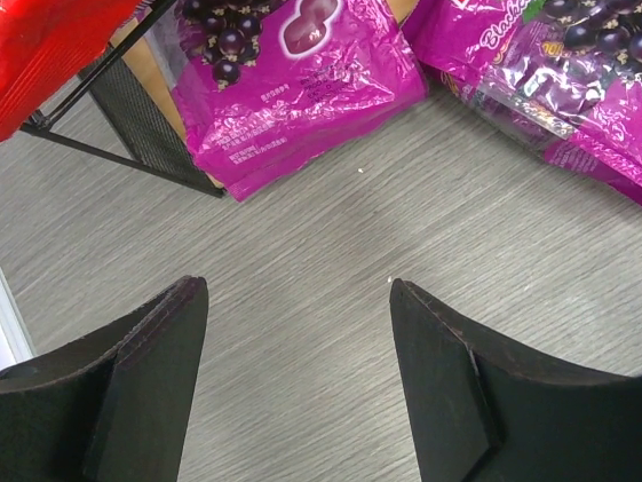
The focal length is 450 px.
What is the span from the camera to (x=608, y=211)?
0.258 metres

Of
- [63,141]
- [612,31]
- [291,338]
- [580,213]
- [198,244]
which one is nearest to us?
[63,141]

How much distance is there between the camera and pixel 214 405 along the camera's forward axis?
311mm

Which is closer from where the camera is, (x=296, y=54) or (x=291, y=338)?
(x=296, y=54)

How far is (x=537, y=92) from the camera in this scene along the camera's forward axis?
213 millimetres

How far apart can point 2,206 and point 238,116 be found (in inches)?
10.47

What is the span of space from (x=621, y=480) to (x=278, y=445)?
11.02 inches

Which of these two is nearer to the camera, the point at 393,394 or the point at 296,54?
the point at 296,54

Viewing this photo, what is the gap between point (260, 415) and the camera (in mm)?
303

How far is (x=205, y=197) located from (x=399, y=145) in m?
0.141

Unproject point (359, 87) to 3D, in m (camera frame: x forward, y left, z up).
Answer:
(0.230, -0.020, 0.079)

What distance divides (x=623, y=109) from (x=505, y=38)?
0.204 ft

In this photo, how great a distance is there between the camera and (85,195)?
34.7cm

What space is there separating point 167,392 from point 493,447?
0.072 metres

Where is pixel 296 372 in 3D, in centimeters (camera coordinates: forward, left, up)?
(29.8, 1.6, -8.7)

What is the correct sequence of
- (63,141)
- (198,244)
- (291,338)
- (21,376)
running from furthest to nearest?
(198,244)
(291,338)
(63,141)
(21,376)

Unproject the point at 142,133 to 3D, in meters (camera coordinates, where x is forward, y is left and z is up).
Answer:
(0.265, 0.107, 0.065)

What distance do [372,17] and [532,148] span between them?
109 mm

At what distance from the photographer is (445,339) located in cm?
9.4

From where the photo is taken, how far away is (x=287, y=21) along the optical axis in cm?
22.8

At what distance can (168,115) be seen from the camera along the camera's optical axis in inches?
12.45

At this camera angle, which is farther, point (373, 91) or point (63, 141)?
point (373, 91)

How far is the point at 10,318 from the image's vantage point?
360mm
